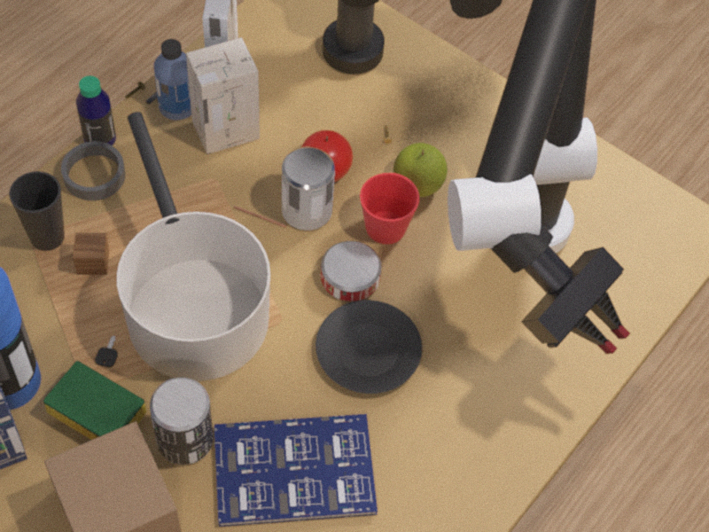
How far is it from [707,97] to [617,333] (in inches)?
74.28

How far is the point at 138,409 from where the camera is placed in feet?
5.440

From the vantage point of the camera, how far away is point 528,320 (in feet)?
4.971

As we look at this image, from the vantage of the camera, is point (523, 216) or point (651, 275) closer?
point (523, 216)

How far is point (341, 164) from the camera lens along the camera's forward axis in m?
1.863

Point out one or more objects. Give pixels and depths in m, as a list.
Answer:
- book (294, 470): 1.648 m
- sponge (93, 402): 1.659 m

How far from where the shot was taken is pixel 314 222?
6.044ft

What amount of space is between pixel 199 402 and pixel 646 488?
1.385 m

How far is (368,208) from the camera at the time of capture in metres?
1.855

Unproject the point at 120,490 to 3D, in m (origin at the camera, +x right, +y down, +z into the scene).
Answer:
(-0.282, 0.270, 1.537)

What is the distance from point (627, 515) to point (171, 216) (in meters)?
1.353

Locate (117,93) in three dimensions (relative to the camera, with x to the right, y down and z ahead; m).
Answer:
(-0.589, -0.428, 3.177)

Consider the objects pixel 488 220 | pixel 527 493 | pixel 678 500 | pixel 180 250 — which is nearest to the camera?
pixel 488 220

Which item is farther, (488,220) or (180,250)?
(180,250)

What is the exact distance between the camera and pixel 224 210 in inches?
73.75

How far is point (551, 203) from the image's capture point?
1.778 metres

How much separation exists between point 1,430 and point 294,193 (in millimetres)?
513

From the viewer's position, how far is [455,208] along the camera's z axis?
4.943 feet
